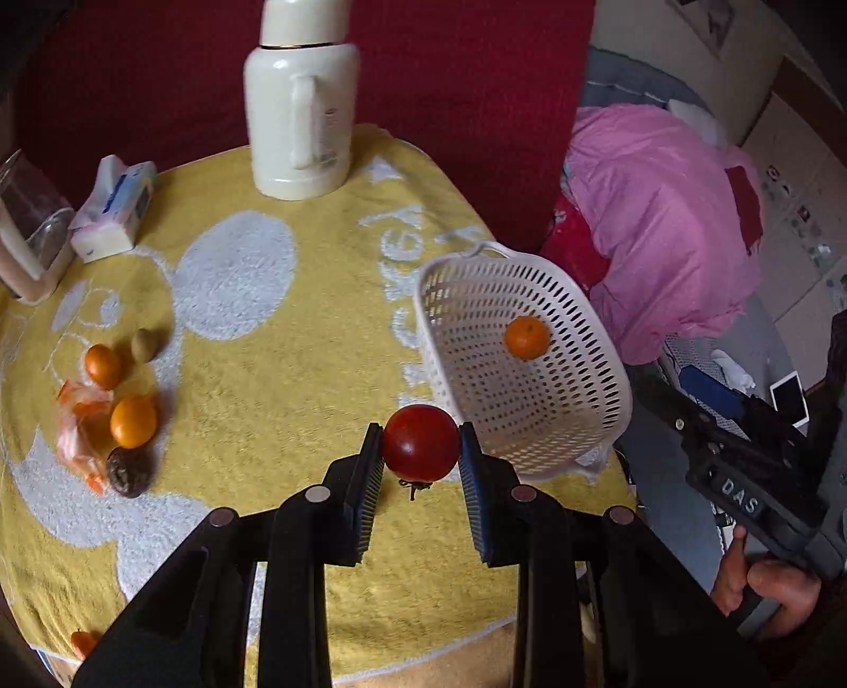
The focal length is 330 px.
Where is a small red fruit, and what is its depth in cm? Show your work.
Location: (422, 445)
Edge pixels: (388, 467), (452, 419)
Apparent size = sqrt((452 - 388)**2 + (467 - 419)**2) = 80 px
Physical size ~ 2.9 cm
Distance from the camera = focal length * physical size / apparent size = 330 * 2.9 / 80 = 12.0 cm
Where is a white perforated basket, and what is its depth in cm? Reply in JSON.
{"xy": [542, 414], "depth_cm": 26.4}
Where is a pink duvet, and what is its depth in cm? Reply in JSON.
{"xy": [654, 197], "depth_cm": 73.2}
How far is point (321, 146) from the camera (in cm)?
28.2
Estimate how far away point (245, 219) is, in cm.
29.9
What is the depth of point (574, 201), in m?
1.052
